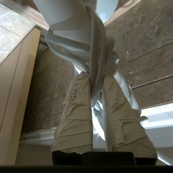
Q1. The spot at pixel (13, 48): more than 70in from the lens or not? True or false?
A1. False

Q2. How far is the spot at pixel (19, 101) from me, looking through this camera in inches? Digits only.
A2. 26.7

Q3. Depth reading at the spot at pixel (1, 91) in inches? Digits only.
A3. 36.1

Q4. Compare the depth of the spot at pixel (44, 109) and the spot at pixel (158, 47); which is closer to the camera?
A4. spot at pixel (158, 47)

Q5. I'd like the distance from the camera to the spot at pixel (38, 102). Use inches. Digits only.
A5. 30.8

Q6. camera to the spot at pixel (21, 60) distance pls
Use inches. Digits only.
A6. 33.4

